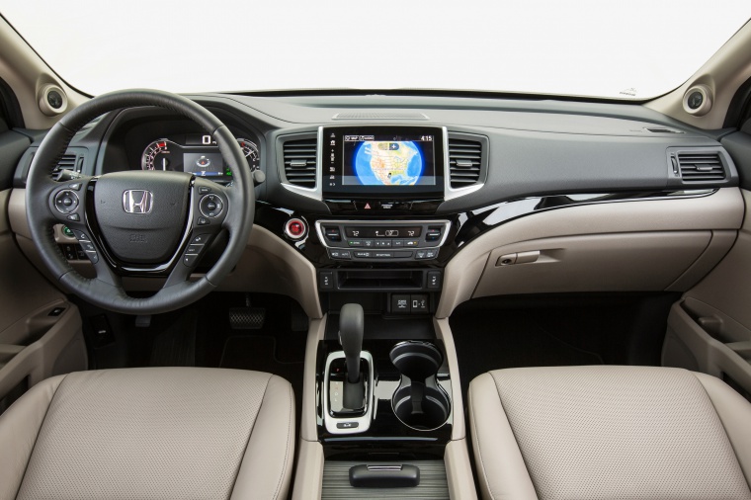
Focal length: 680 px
For this image, determine the depth of the steering wheel leather rim. Reply in plain English.
I'd say 1142 millimeters.
For this image, determine the depth of the steering wheel. Reply in plain English.
I'd say 1136 millimeters.
For this image, determine the depth of the cup holder. Reply in plain English.
I'd say 1270 millimeters.
For this image, determine the depth of the gear shift lever. Reply in plain English.
I'd say 1163 millimeters.
Determine whether the steering wheel leather rim is narrower than 800 millimeters.
Yes.
How far should the jaws open to grab the cup holder? Reply in plain English.
Maybe 85 millimeters.
